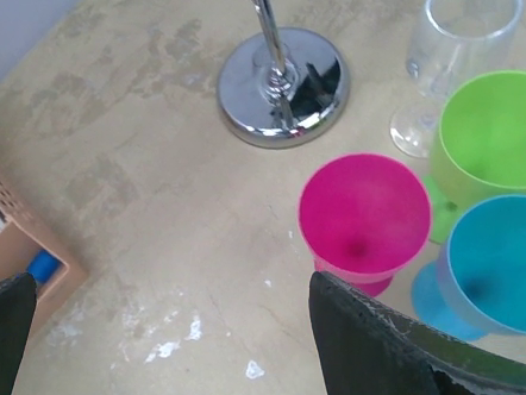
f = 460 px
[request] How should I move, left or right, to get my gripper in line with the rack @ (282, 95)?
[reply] right
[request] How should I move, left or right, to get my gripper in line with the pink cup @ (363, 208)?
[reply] right
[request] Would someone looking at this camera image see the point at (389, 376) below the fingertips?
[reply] yes
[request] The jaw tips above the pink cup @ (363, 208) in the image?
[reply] no
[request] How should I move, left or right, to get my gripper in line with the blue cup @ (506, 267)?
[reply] right
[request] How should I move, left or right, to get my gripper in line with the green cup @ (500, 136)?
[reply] right
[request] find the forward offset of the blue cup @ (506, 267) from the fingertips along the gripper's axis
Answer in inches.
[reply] 4.4 inches
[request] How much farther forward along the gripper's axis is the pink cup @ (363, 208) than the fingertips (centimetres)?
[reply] 16.5 centimetres
